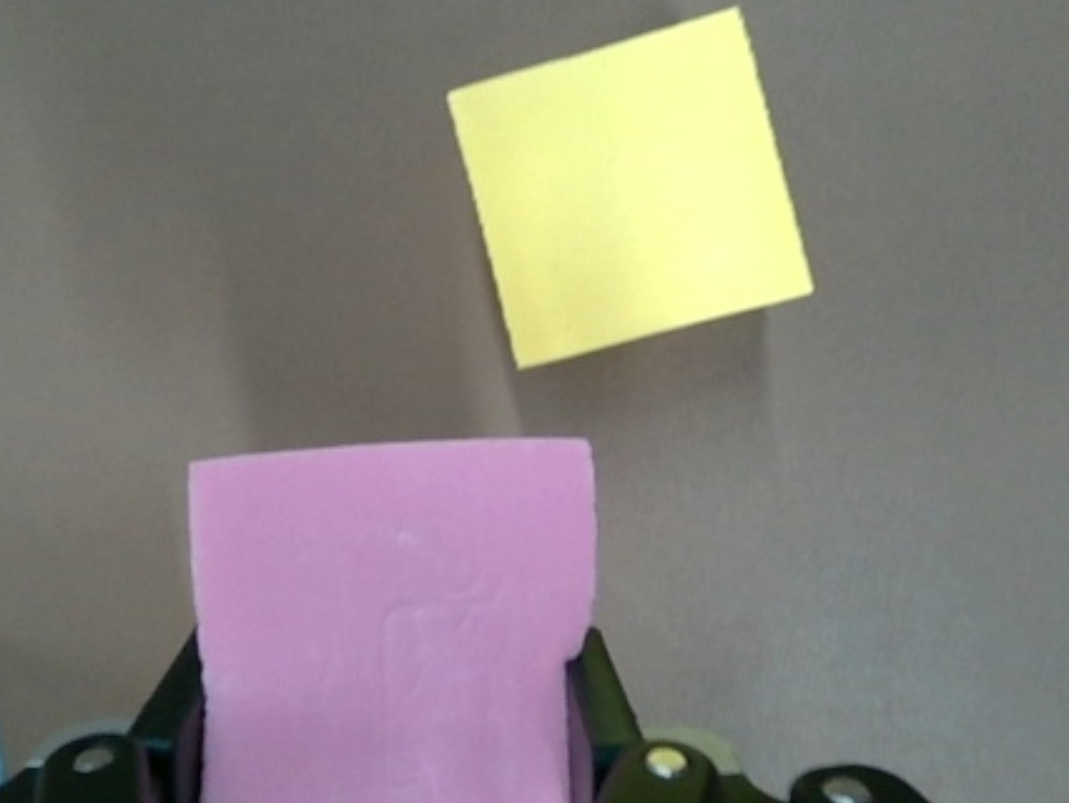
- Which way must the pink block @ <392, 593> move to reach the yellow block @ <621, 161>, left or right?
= right
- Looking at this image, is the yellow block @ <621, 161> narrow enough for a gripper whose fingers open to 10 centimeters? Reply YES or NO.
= YES.
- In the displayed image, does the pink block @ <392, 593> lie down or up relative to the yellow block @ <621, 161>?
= down
